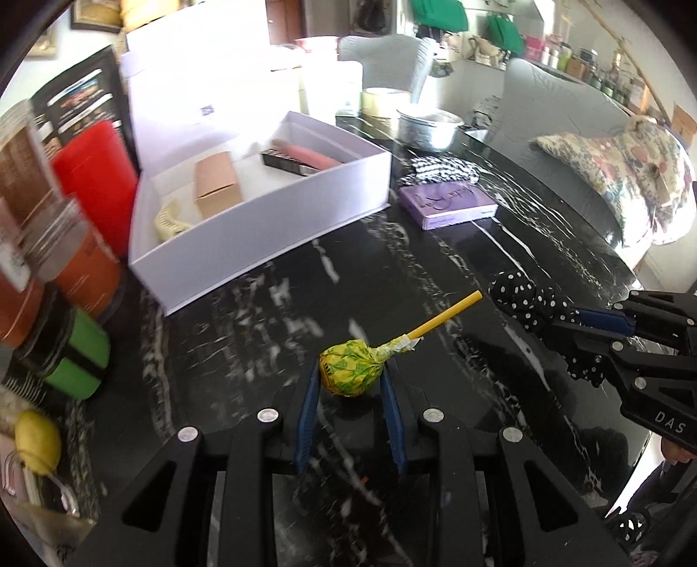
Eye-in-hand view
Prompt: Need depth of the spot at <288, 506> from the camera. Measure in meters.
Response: 0.108 meters

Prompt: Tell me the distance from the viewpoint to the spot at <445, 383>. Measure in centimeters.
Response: 14.8 centimeters

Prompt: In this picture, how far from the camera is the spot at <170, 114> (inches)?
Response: 9.8 inches

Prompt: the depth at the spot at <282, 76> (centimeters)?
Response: 31.0 centimeters

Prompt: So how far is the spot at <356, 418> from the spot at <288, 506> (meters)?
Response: 0.065 meters

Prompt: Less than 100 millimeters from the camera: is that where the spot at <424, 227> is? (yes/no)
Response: No

